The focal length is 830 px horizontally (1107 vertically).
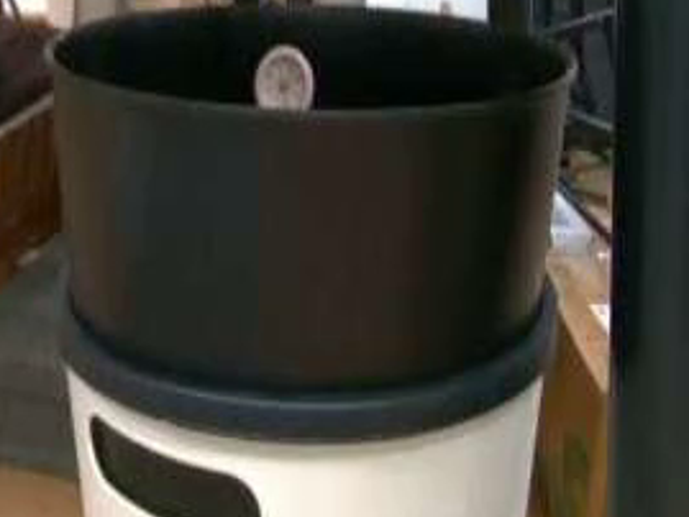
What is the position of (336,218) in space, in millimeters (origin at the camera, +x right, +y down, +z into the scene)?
(-3, -10, 267)

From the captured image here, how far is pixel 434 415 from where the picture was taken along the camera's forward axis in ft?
0.95

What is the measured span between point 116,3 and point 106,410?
2.724 feet

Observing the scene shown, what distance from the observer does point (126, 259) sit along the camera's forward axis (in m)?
0.29

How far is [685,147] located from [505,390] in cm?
8.6

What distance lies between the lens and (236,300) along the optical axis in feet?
0.91

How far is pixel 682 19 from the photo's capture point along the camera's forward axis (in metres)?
0.26

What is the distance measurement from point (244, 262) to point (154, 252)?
3.4 cm

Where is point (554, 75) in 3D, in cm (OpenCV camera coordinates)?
(9.3, -6.2, 38.1)

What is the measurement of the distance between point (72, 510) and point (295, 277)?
78.3cm

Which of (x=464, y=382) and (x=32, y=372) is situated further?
(x=32, y=372)

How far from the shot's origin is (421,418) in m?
0.29

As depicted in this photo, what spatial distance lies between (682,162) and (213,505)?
178 mm

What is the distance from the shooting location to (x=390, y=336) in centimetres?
28.2

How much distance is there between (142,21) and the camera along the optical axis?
0.42 meters

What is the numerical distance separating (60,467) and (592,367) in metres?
0.63

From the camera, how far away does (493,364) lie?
11.98 inches

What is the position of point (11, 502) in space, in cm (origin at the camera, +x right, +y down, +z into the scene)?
(-39.8, 21.9, 96.5)

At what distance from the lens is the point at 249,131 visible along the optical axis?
0.26 m
